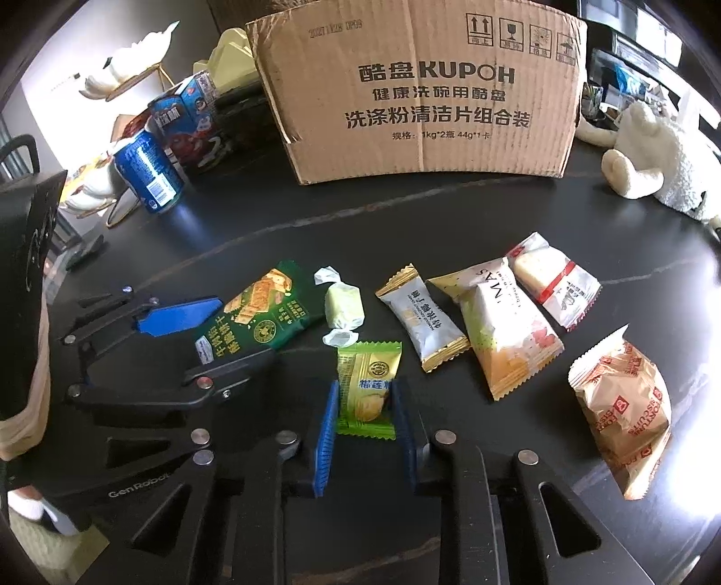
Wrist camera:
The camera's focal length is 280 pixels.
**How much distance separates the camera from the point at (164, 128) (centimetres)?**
22.9

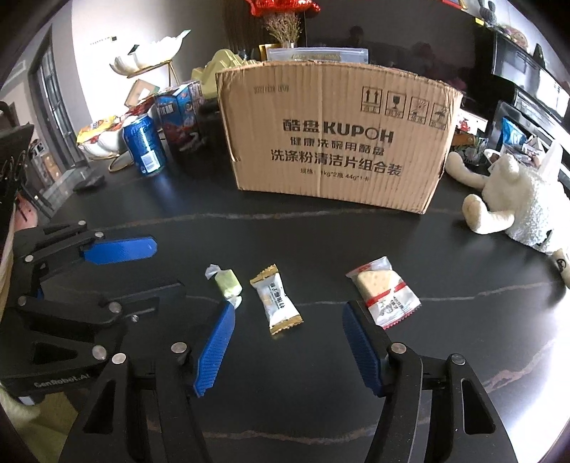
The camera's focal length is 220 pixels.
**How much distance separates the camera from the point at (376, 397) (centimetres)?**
12.2

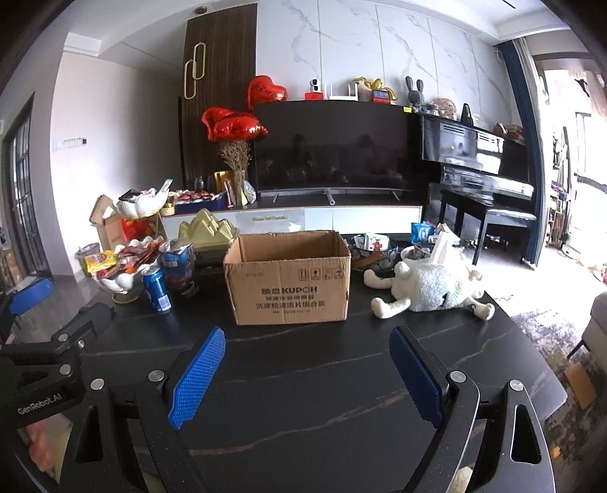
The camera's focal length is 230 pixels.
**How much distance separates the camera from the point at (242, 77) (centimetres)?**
140.3

